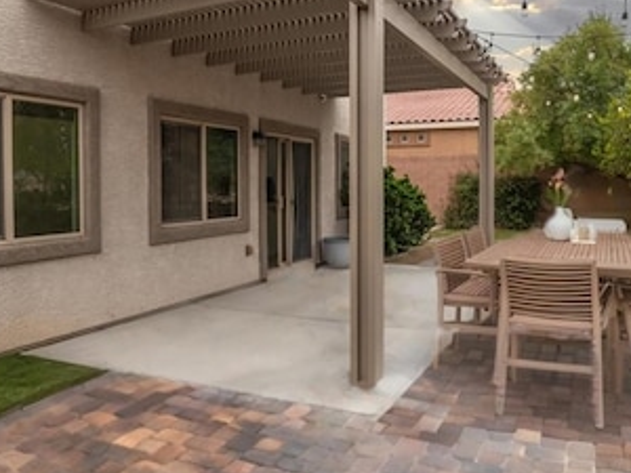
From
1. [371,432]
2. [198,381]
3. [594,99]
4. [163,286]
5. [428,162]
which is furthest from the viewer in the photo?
[428,162]

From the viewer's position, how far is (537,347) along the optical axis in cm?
544

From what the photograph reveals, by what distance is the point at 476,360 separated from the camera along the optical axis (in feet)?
17.1

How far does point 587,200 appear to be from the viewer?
54.0 ft

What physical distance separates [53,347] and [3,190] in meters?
1.56

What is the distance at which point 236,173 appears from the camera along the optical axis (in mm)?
8492

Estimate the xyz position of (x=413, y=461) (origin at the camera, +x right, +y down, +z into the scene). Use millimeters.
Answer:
(570, 1280, 3411)

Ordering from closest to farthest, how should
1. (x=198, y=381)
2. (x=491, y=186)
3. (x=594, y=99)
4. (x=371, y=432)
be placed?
(x=371, y=432) → (x=198, y=381) → (x=491, y=186) → (x=594, y=99)

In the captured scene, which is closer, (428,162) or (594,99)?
(594,99)

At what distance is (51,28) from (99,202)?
1.79 m

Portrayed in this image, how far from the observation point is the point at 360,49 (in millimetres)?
4319

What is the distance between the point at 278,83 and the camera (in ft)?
30.3

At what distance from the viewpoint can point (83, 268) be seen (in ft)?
20.0

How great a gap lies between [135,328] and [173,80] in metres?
3.00

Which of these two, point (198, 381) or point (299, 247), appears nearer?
point (198, 381)

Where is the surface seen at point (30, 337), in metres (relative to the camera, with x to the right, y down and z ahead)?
(-2.66, 0.92, 5.64)

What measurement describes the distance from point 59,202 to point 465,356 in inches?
166

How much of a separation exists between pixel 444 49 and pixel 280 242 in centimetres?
465

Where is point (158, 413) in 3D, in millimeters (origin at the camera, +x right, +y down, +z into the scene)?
(-1074, 1202, 4160)

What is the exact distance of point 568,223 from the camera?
20.0 feet

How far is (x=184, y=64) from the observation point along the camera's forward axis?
7230 mm

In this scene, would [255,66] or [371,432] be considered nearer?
[371,432]

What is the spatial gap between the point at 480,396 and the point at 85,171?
440 cm
